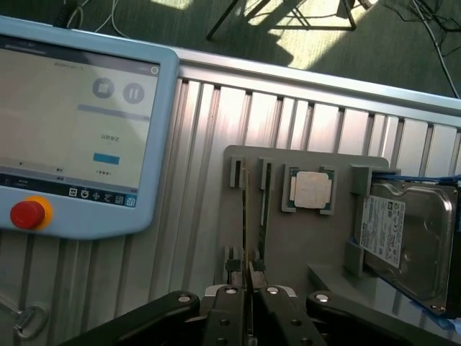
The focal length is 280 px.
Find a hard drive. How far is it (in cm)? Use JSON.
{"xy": [403, 238], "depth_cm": 25.5}
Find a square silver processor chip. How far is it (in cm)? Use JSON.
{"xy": [312, 190], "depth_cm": 33.7}
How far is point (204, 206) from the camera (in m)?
0.35
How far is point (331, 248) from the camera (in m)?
0.35
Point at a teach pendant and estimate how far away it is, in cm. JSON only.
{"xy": [72, 129], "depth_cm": 31.4}
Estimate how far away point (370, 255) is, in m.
0.31
